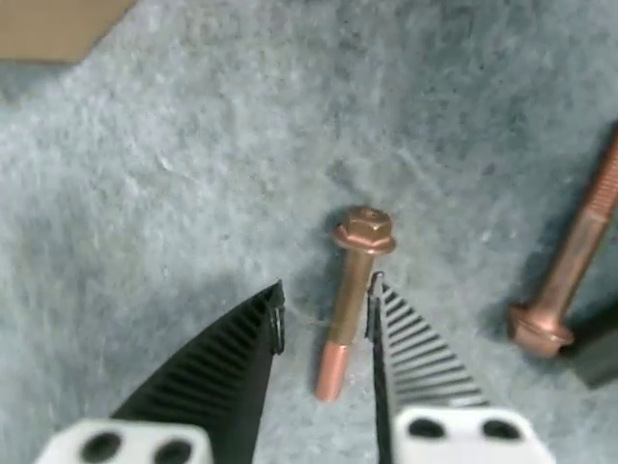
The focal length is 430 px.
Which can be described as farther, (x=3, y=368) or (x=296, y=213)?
(x=3, y=368)

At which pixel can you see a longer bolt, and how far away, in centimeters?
(570,262), 13.1 centimeters

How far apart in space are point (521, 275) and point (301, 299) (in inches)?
2.91

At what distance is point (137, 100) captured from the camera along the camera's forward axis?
0.142m

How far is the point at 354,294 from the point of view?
14.7 cm

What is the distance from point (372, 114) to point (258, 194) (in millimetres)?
45

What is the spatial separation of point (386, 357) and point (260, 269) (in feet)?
0.234

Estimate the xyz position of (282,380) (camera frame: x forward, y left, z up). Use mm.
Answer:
(170, 10, -58)

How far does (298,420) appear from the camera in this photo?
0.573ft

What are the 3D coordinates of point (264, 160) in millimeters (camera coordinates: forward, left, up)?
(142, 15, 23)

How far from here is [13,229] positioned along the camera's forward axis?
0.166 m

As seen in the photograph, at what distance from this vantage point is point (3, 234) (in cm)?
16.7

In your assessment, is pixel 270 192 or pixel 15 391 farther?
pixel 15 391

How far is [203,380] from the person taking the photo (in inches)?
3.65

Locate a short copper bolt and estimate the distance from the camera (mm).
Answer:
(352, 291), 146 mm

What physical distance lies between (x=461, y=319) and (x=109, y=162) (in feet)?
0.434

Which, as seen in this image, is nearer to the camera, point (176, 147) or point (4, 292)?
point (176, 147)

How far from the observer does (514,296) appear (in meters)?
0.145

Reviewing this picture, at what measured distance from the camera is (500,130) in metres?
0.129

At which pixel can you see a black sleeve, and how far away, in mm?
(599, 353), 135 mm
